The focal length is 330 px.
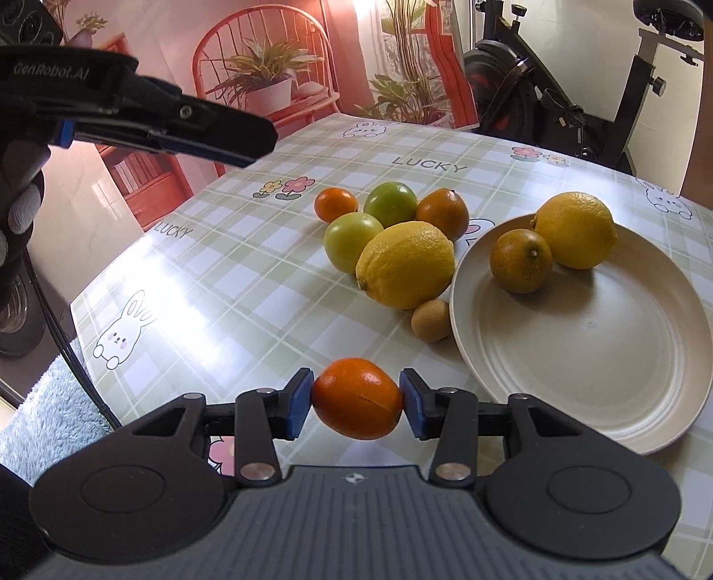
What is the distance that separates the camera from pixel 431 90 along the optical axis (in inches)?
38.98

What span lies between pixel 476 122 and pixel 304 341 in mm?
1199

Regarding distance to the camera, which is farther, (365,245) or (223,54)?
(223,54)

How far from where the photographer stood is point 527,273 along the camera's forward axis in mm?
186

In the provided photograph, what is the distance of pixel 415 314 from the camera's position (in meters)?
0.199

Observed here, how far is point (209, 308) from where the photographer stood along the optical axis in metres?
0.271

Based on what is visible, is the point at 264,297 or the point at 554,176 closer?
the point at 264,297

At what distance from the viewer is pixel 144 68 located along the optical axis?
57.7 centimetres

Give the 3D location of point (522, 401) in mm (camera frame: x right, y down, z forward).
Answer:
(49, 31, 84)

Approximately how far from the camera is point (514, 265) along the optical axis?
7.42 inches

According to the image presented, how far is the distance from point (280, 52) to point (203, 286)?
789 millimetres

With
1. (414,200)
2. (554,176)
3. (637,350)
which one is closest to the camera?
(637,350)

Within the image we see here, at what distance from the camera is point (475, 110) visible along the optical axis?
1054 millimetres

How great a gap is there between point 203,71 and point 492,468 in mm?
967

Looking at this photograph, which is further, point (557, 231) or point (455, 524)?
point (557, 231)

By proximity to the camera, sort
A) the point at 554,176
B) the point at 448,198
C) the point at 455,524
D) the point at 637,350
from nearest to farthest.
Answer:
the point at 455,524 < the point at 637,350 < the point at 448,198 < the point at 554,176

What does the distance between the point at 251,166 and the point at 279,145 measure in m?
0.081

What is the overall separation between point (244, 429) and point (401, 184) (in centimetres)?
23.8

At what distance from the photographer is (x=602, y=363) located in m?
0.159

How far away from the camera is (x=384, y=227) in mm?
265

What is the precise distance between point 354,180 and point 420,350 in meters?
0.245

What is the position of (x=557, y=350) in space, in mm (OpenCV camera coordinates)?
(124, 34, 175)

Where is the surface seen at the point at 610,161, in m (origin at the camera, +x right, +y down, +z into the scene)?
(0.752, -0.392, 0.708)
